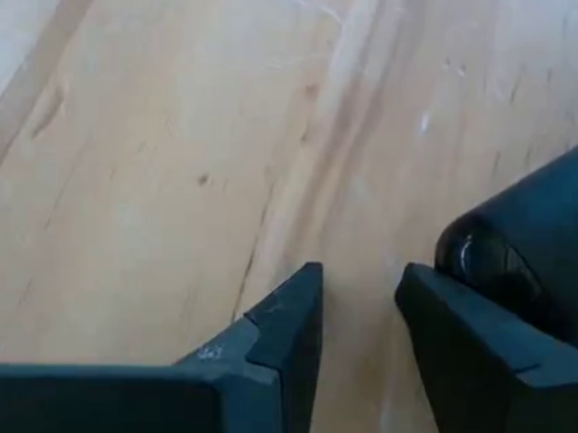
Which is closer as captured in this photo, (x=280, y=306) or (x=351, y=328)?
(x=280, y=306)

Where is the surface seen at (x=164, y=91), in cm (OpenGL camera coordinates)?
(-3.8, 3.8, -13.7)

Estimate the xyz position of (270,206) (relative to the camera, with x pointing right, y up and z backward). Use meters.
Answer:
(-0.005, 0.003, -0.120)

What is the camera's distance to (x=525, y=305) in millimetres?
85

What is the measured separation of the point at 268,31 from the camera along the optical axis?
137 millimetres

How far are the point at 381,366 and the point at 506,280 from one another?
0.117 ft

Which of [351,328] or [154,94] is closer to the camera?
[351,328]

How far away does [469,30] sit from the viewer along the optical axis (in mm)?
125

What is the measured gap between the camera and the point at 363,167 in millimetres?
119

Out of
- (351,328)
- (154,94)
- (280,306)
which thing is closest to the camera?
(280,306)

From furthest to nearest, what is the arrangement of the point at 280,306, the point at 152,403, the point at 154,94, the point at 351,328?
the point at 154,94 → the point at 351,328 → the point at 280,306 → the point at 152,403

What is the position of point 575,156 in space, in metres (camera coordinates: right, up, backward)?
(0.066, 0.014, -0.096)

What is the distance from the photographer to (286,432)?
0.207 ft

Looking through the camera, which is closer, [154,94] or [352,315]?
[352,315]

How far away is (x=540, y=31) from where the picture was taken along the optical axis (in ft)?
0.398

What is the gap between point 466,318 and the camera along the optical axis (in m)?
0.074

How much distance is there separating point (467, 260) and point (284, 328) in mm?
45

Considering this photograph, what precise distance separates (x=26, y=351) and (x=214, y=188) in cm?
6.5

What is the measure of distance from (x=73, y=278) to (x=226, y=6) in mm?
95

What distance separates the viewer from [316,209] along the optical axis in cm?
11.8

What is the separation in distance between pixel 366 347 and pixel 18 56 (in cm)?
14.5

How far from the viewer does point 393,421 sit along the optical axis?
0.099m

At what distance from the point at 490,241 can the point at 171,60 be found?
0.355ft
